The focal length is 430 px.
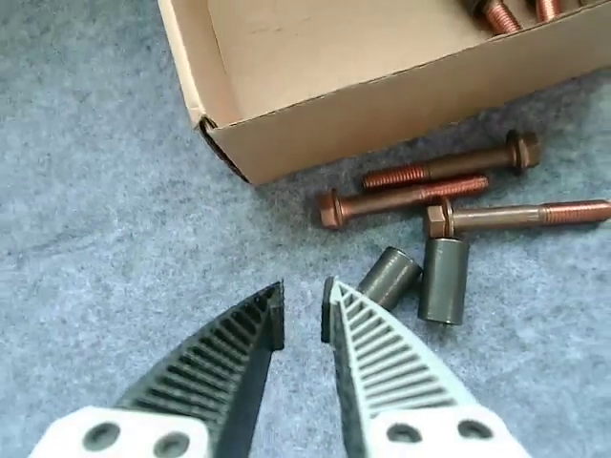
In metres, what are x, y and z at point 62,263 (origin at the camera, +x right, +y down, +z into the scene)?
(-0.123, 0.018, 0.220)

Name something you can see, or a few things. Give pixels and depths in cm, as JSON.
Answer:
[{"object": "bolts", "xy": [401, 199], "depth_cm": 18.8}, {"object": "sleeves", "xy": [446, 279], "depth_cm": 17.1}]

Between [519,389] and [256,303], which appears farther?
[519,389]

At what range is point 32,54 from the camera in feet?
0.846

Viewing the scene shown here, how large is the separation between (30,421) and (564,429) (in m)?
0.234

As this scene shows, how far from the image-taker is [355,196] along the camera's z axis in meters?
0.191

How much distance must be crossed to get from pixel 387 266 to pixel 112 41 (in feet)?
0.669

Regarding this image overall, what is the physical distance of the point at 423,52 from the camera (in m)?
0.210

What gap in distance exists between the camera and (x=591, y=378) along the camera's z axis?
16.7 cm

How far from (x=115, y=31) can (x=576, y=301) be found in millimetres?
274

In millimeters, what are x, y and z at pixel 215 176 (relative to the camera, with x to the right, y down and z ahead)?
(-45, -26, 216)

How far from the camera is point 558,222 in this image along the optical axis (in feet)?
0.581

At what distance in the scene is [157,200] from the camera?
0.218 meters

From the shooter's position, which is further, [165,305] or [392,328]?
[165,305]

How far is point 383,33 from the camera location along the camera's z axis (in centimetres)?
21.7

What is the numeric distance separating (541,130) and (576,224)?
4.4 centimetres

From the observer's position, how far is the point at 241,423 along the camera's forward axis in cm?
9.0

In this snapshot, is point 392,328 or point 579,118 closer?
point 392,328
